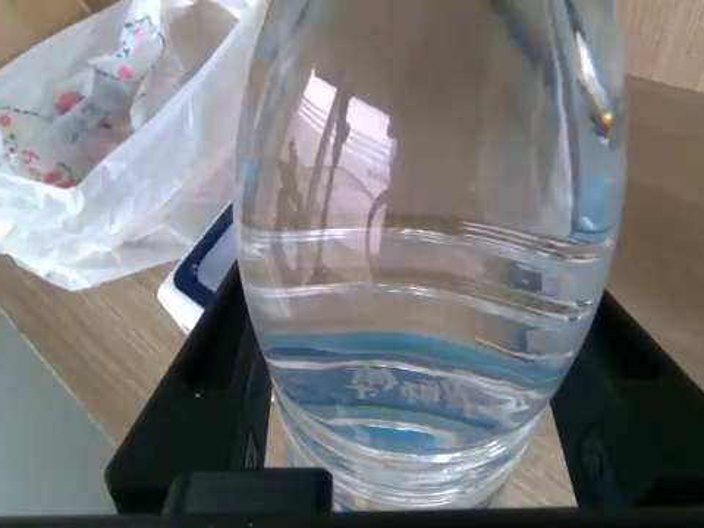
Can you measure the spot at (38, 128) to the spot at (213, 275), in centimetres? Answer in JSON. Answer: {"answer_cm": 29.5}
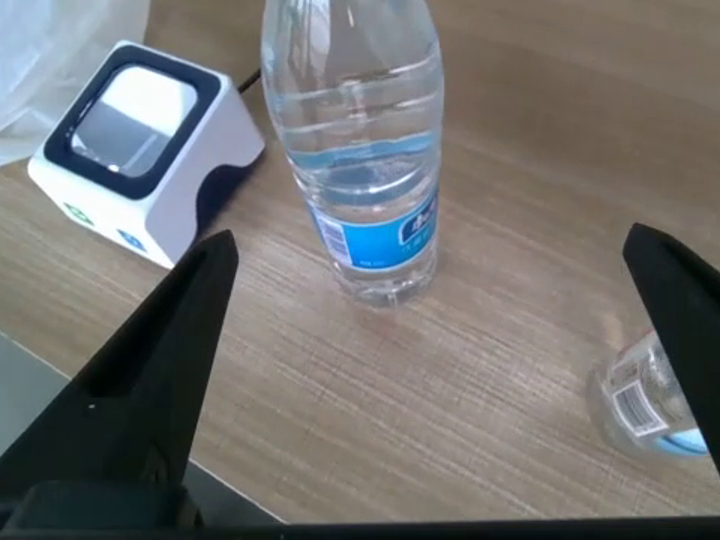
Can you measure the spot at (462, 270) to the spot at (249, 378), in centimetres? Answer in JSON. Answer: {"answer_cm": 14.5}
